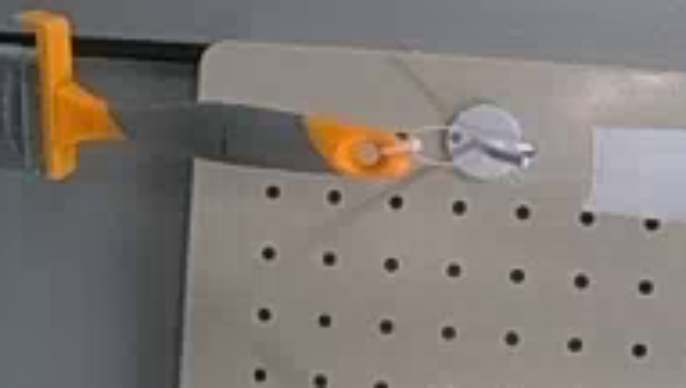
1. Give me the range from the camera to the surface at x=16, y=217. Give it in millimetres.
408 millimetres.
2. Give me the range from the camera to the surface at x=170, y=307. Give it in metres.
0.398 metres.
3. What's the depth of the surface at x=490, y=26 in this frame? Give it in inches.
14.4 inches.
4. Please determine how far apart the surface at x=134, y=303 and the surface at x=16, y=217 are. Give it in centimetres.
7.6 centimetres.
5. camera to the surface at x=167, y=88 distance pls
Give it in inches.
15.1 inches.
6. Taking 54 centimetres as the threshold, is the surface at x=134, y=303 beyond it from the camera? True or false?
False.
